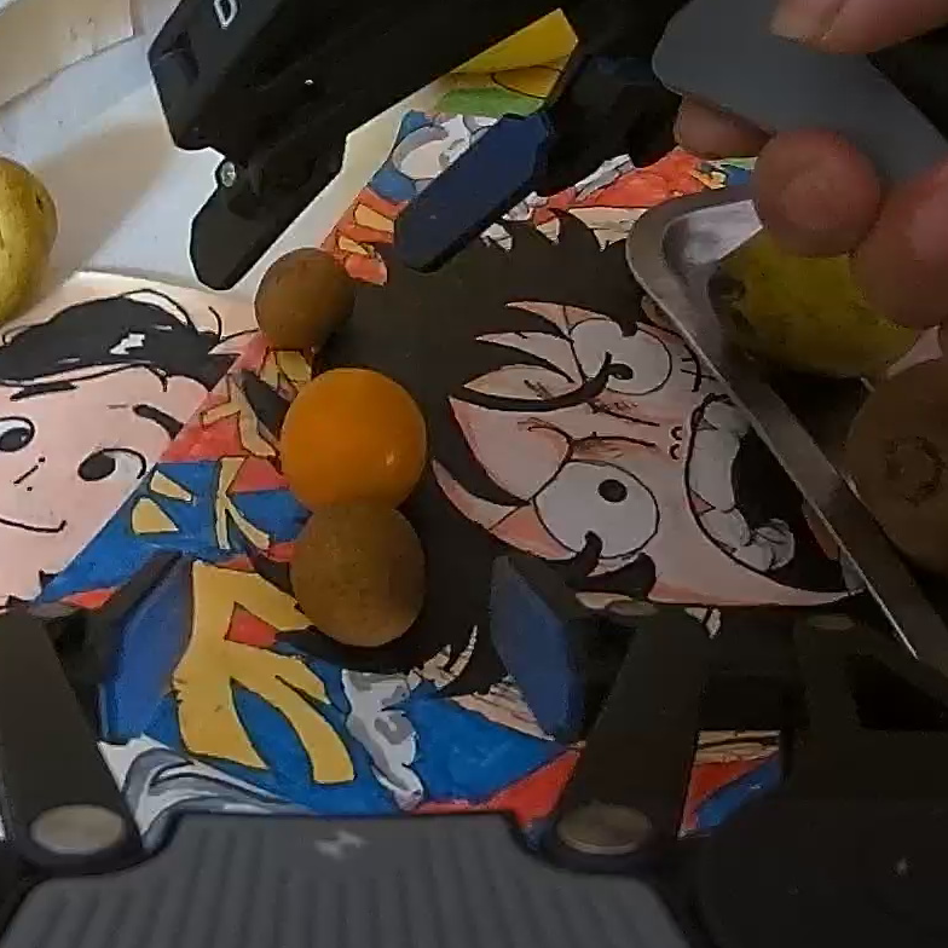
Measure the width of the small brown fruit @ (357,558) from the image. A rough figure will do.
Answer:
The small brown fruit @ (357,558): about 26 mm.
How wide is the small orange fruit @ (350,432) from the gripper's point of view? A rough figure will do.
Answer:
I'd estimate 32 mm.
Give the depth of the small brown fruit @ (357,558) relative to the camera. A rough figure will do.
Answer:
172 mm from the camera.
i need the depth for the small orange fruit @ (350,432)
A rough figure will do.
Answer:
191 mm from the camera.
Calculate the distance from the small brown fruit @ (357,558) to the small orange fruit @ (350,432). A rough figure will do.
Answer:
Approximately 30 mm.
